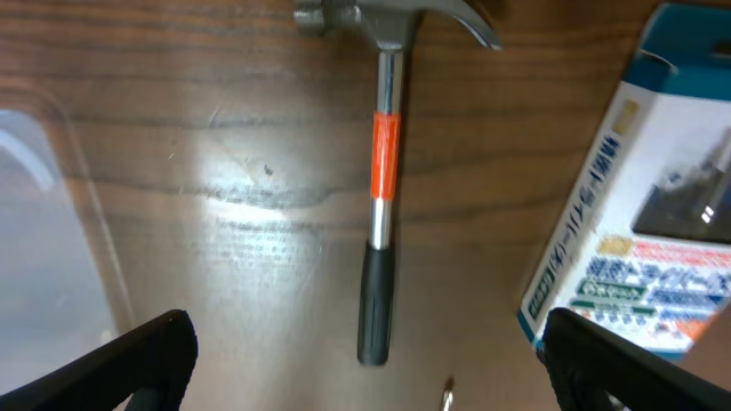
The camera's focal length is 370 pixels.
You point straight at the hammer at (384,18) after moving 0.7cm right and 7.6cm up.
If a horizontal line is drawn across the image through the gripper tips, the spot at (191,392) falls below it.
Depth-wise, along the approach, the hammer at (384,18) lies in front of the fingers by 5.5cm.
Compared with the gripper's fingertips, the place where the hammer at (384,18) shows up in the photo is higher.
